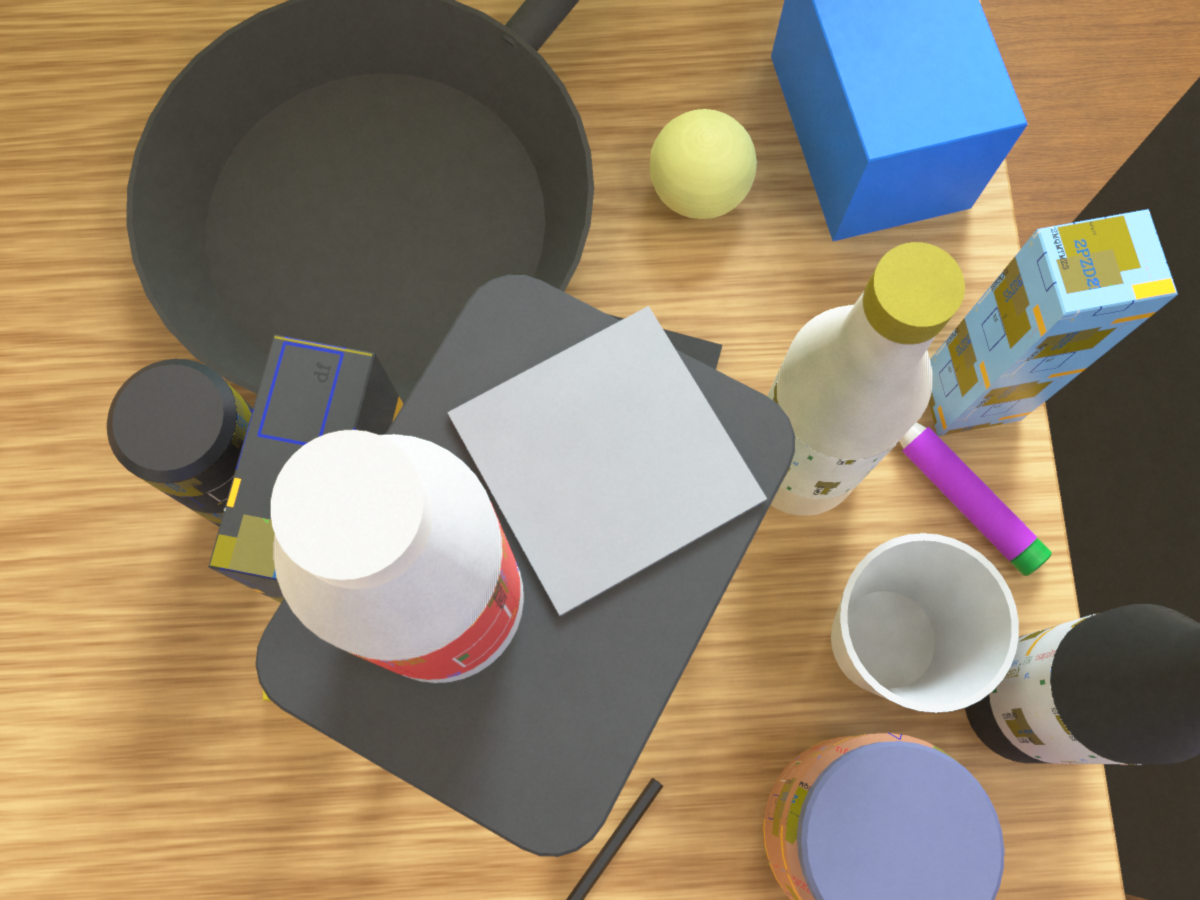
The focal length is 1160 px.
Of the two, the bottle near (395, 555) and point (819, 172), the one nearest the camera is the bottle near (395, 555).
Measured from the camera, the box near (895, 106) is 559 mm away.
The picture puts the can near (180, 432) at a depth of 471 mm.
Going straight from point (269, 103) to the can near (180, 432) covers 261 mm.
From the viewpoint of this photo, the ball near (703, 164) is 591 mm away.
